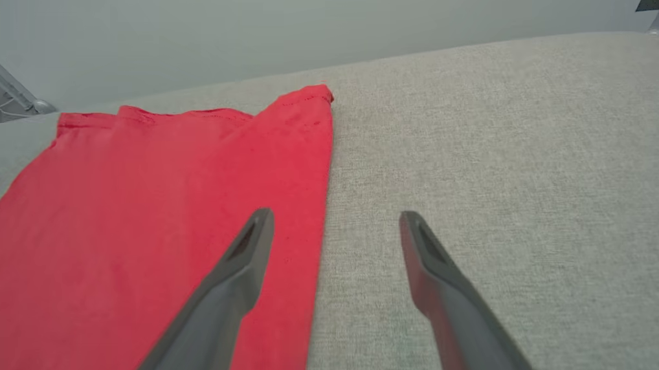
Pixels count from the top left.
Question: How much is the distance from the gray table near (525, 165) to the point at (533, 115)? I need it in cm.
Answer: About 5.5 cm.

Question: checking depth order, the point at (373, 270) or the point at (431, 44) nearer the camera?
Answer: The point at (373, 270).

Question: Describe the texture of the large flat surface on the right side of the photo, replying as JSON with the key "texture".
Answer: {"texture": "finely speckled"}

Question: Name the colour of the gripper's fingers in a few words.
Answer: Dark grey

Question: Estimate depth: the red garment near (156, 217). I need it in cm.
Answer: About 24.3 cm.

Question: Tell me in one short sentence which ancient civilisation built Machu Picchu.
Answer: Machu Picchu was built by the Inca.

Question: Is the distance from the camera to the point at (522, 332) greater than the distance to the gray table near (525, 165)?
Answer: No.

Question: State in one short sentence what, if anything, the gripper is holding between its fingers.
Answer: The gripper isn't holding anything between its fingers.

